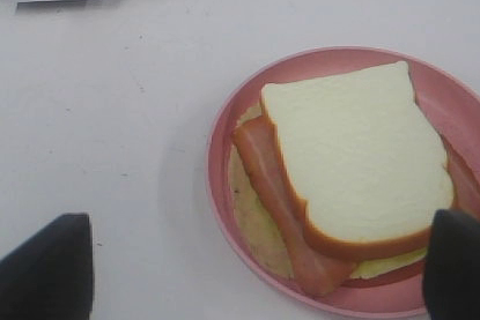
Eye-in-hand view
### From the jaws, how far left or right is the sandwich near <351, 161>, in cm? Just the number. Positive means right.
+6.2

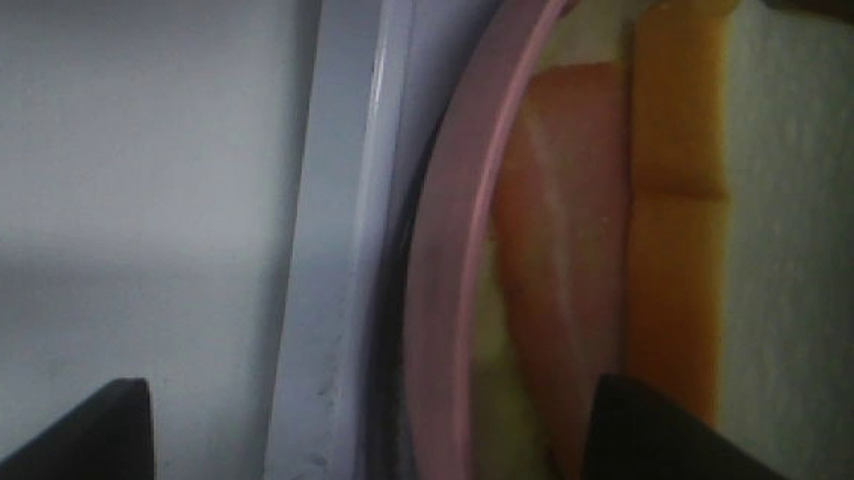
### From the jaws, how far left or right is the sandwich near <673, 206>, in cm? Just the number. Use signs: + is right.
+6.4

